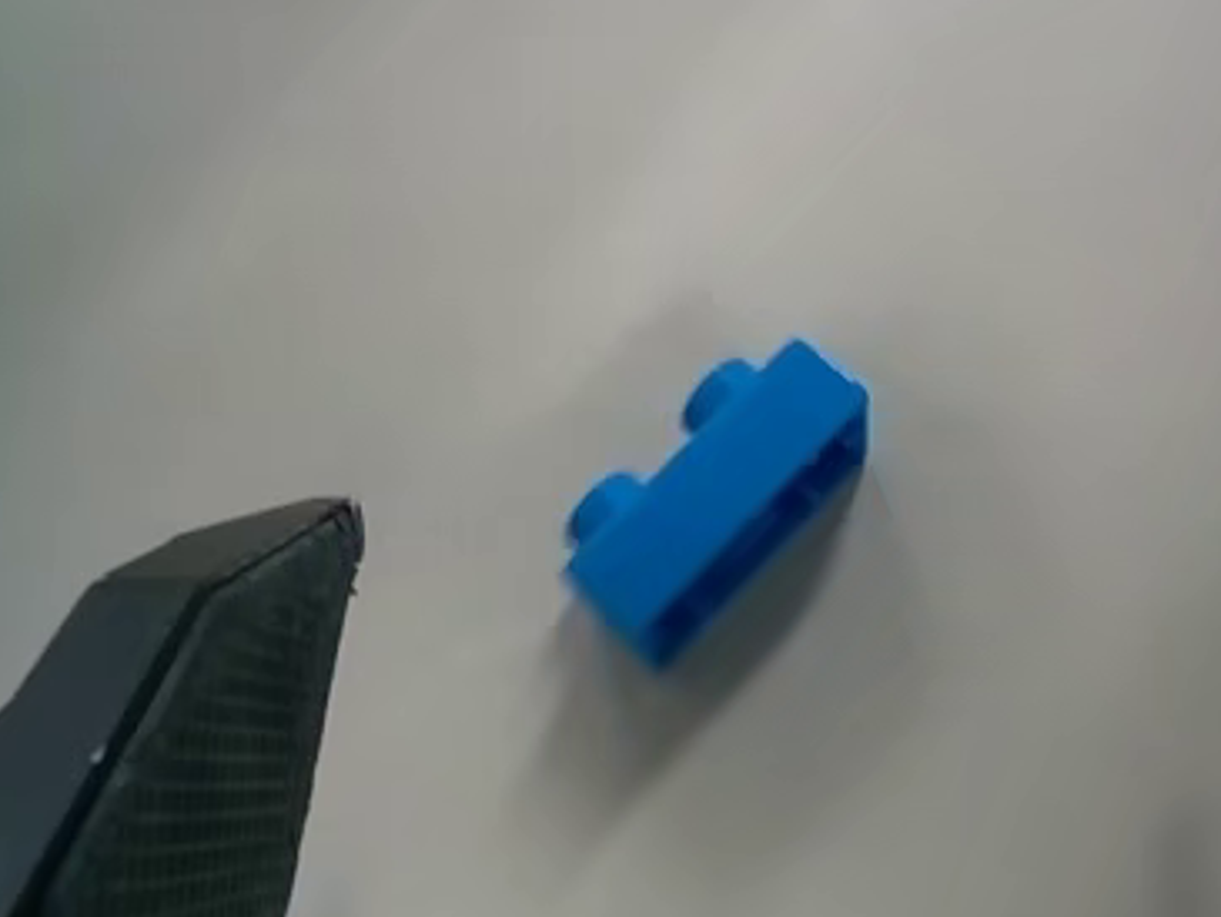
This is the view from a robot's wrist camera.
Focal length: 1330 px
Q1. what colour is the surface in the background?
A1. pale grey

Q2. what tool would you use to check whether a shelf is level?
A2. a spirit level

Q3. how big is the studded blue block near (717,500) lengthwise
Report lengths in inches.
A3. 1.3 inches

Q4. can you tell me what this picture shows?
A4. a blue toy brick with two studs lies on its side on a plain pale surface, with a dark ridged gripper finger at the lower left.

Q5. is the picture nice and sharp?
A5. not really, it's a bit soft and blurry overall.

